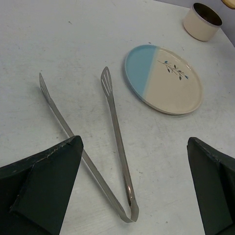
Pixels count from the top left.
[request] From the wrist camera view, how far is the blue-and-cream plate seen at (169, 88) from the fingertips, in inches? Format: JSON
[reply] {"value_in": 12.7}
